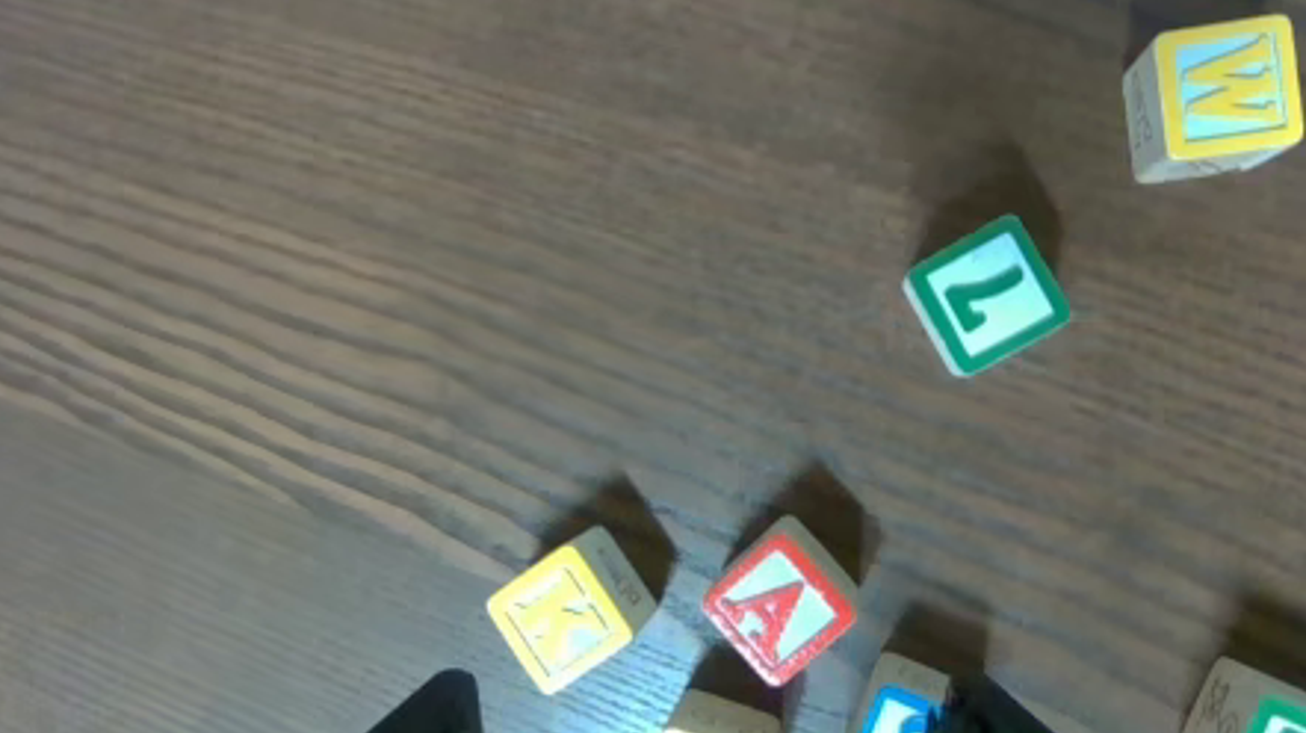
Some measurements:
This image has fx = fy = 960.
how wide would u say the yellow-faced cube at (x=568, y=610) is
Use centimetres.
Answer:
4 centimetres
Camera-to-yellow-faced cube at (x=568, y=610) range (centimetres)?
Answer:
25 centimetres
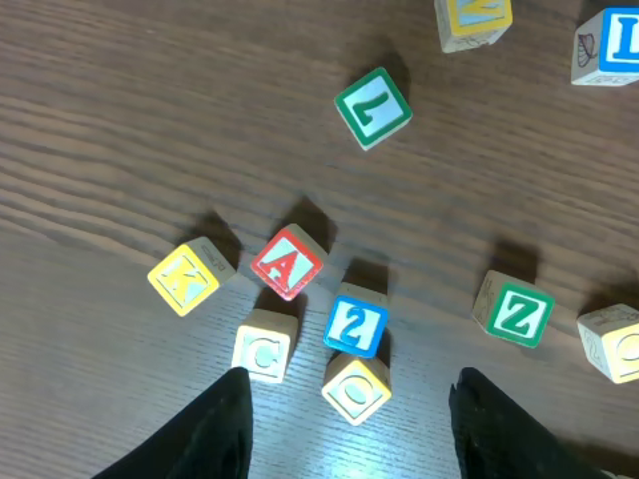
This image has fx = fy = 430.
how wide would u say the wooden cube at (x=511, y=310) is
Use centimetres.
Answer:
4 centimetres
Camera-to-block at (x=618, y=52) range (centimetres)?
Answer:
21 centimetres
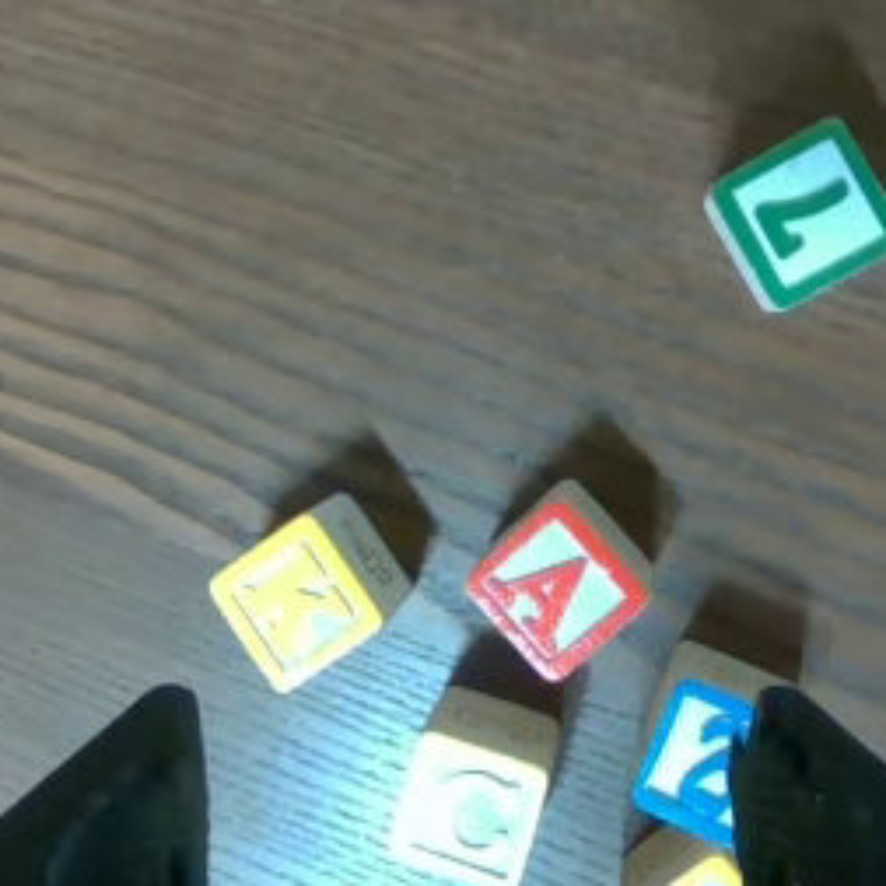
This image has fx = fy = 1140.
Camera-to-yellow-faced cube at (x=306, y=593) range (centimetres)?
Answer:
25 centimetres
